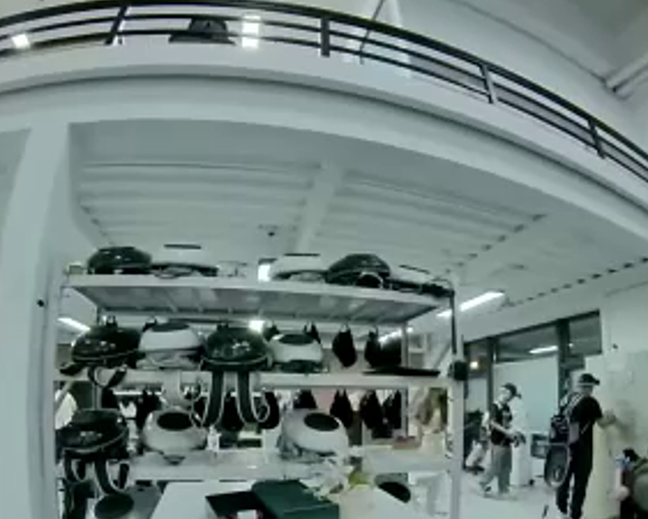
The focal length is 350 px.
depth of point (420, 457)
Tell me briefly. Depth: 1.60 meters.
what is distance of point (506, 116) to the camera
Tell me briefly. Its depth is about 2.15 meters.
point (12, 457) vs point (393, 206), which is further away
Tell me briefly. Point (393, 206), it's more distant.
